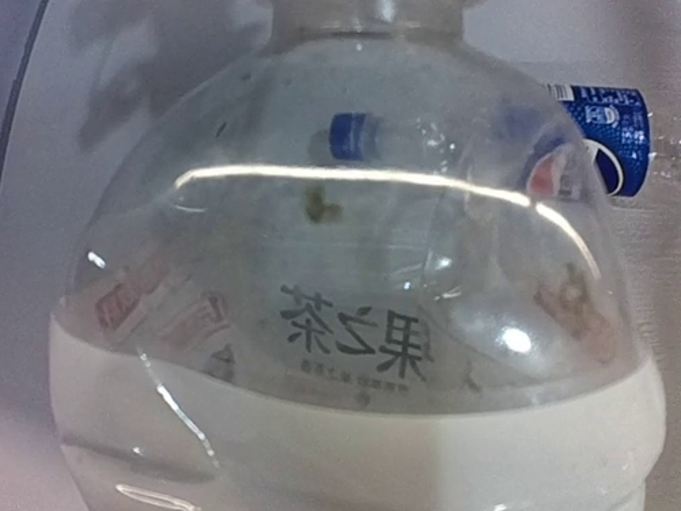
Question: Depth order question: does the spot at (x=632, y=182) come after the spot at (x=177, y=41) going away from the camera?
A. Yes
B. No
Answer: B

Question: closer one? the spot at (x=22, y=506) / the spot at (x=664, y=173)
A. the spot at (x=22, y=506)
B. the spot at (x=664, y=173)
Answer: B

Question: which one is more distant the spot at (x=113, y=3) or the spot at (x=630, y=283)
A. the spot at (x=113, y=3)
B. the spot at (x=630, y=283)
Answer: A

